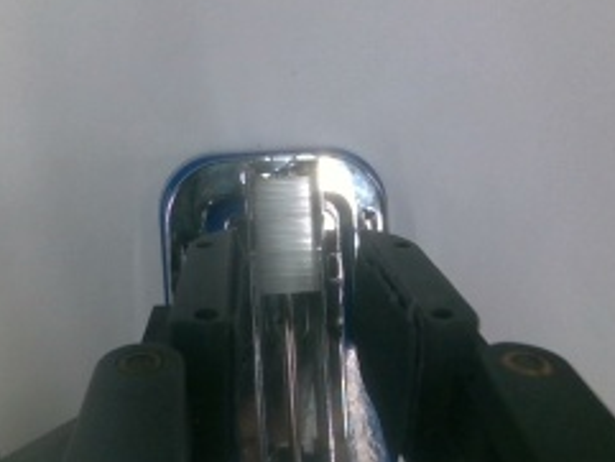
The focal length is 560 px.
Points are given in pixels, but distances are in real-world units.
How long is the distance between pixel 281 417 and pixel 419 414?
0.032 meters

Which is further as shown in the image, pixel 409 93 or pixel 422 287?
pixel 409 93

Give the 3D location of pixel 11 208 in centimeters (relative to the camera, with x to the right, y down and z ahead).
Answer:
(-7.8, -0.6, 13.9)

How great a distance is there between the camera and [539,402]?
0.208ft

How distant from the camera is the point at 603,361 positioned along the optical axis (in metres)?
0.154

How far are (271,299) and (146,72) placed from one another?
79 millimetres

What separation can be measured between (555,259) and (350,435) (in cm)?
7.6

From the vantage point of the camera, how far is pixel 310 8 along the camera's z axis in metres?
0.150

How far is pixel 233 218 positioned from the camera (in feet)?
0.415

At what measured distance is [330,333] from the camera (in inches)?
3.97

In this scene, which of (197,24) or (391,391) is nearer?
(391,391)

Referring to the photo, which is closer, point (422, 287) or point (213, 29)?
point (422, 287)

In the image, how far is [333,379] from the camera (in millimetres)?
103

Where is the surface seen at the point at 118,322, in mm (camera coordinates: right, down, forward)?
(-50, 24, 141)

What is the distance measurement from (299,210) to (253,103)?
61 millimetres

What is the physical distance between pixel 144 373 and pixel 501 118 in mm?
123

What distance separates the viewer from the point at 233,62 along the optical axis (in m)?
0.147

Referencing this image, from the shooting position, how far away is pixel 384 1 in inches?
5.98

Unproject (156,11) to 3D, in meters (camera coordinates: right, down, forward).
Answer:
(-0.040, -0.058, 0.145)

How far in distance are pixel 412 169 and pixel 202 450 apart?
100 millimetres

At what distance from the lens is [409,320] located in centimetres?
7.5
